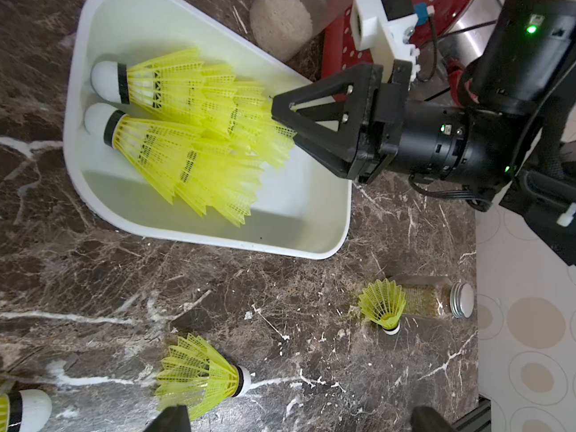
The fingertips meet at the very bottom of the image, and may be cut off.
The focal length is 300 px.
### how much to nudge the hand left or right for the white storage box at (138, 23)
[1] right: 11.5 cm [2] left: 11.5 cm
[2] left: 11.5 cm

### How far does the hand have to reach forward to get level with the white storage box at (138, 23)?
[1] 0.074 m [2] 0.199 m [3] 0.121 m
[2] 0.199 m

